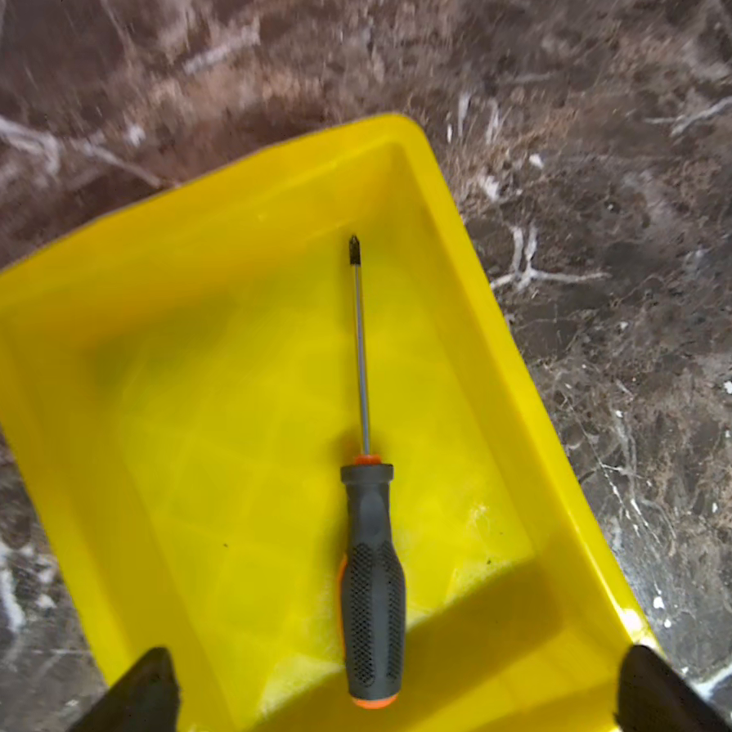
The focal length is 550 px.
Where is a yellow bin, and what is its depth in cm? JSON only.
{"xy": [51, 397], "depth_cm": 21.0}
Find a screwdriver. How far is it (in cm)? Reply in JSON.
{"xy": [372, 568], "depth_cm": 23.4}
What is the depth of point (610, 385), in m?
0.289
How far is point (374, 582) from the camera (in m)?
0.232
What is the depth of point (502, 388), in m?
0.212
